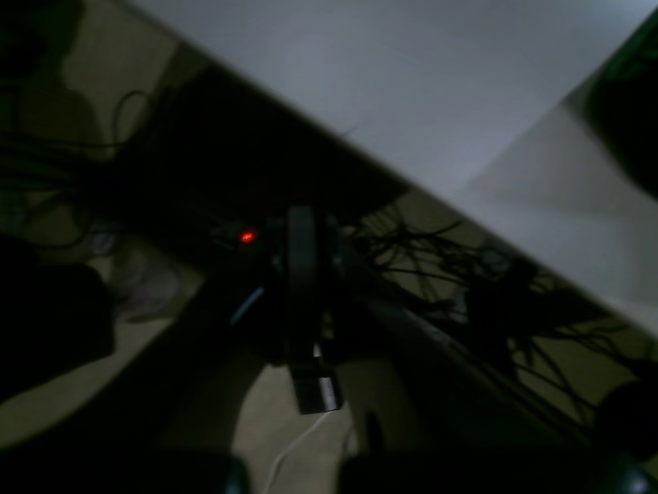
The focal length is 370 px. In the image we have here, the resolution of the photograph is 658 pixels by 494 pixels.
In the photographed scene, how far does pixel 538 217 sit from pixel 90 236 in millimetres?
947

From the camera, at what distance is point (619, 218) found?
16.7cm

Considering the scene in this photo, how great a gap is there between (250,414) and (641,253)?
3.062 ft

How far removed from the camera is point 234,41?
0.154 meters

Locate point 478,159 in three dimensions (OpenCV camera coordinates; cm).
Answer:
(6.2, -3.7, 16.2)

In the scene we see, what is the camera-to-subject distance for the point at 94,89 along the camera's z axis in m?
0.861

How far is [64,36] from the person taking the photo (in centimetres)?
85.4

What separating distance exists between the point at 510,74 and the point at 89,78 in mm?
1017

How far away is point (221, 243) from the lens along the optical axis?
2.844 feet

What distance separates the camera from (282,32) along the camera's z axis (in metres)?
0.155

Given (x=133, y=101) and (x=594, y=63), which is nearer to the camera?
(x=594, y=63)

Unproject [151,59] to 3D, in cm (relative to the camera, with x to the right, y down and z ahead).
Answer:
(-43.0, -45.3, 86.8)

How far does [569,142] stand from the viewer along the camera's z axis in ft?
0.540

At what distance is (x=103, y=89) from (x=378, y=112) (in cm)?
96.2

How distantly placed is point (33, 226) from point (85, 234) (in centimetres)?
12.9

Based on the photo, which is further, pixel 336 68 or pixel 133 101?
pixel 133 101

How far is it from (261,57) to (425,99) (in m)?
0.071

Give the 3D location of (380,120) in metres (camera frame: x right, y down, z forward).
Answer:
(0.021, -0.053, 0.159)

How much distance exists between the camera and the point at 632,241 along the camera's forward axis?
0.168 meters

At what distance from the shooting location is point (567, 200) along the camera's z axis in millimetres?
165
